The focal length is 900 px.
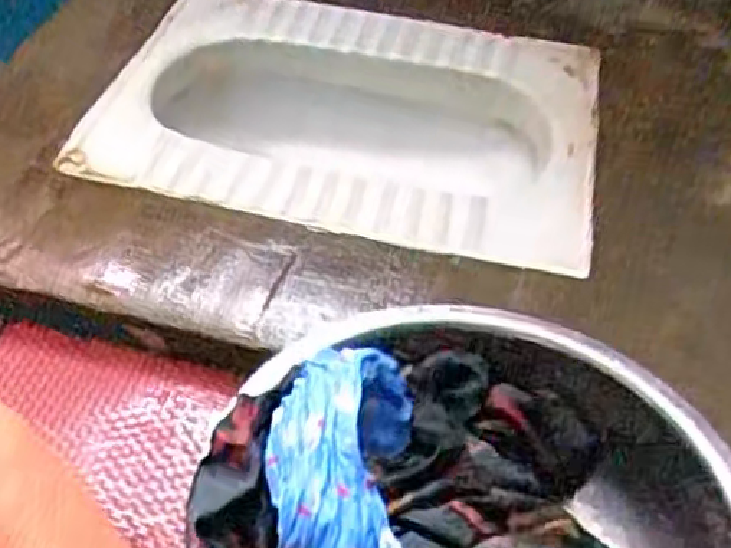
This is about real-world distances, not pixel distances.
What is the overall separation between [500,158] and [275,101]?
10.66 inches

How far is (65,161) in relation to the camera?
817 millimetres

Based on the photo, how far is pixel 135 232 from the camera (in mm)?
784

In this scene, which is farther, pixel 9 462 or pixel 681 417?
pixel 681 417

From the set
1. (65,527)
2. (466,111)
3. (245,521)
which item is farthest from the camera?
(466,111)

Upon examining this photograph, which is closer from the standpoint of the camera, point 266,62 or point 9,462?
point 9,462

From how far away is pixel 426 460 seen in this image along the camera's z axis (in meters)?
0.544

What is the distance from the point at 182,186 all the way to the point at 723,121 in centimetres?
50.7

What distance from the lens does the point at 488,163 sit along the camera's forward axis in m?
1.010

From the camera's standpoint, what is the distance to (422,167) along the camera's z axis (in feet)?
3.424

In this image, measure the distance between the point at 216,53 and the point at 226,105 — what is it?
66 millimetres

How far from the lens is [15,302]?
72.4cm

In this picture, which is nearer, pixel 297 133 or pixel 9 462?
pixel 9 462

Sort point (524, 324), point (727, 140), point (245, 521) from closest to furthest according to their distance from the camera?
point (245, 521) < point (524, 324) < point (727, 140)

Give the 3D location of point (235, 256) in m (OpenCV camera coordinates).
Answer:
(-0.111, -0.015, 0.763)

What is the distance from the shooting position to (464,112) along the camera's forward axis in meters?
1.010

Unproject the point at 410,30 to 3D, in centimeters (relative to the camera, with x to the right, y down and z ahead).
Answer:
(5.2, -28.0, 103.1)

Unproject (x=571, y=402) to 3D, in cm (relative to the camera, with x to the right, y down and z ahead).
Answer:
(14.1, 8.8, 62.9)

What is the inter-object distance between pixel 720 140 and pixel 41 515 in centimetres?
73.5

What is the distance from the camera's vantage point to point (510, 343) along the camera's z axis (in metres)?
0.640

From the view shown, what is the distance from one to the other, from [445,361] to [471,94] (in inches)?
18.45

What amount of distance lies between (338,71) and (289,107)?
0.074 meters

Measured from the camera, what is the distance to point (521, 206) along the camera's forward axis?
1.011m
